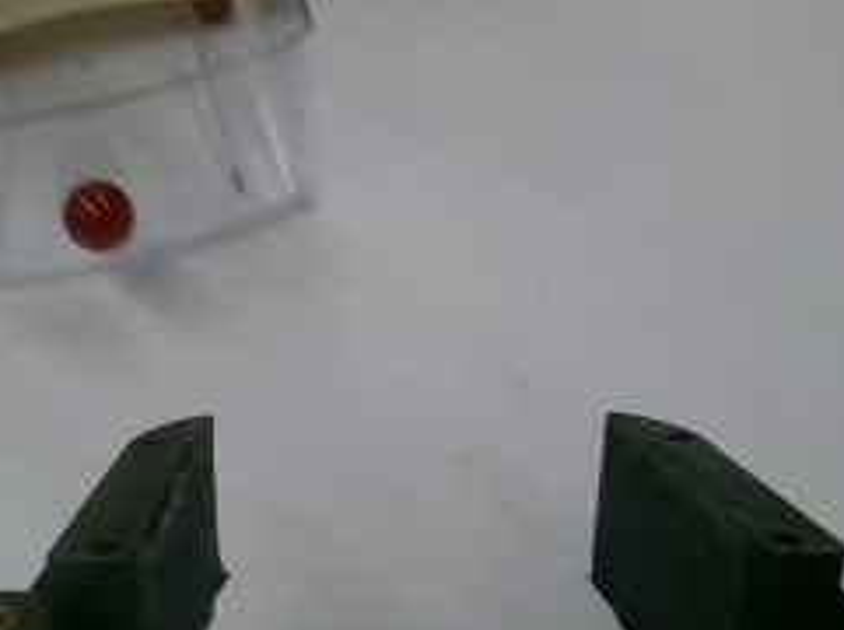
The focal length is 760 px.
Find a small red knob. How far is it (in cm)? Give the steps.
Position in the image: (99, 215)
Opposite edges: (99, 180), (99, 250)
Size in the image = 250 - 180 = 70 px
Actual size ~ 1.6 cm
Distance = focal length * actual size / size in the image = 760 * 1.6 / 70 = 17.4 cm
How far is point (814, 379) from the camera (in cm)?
19.1
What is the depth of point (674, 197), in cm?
22.9
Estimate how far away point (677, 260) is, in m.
0.215
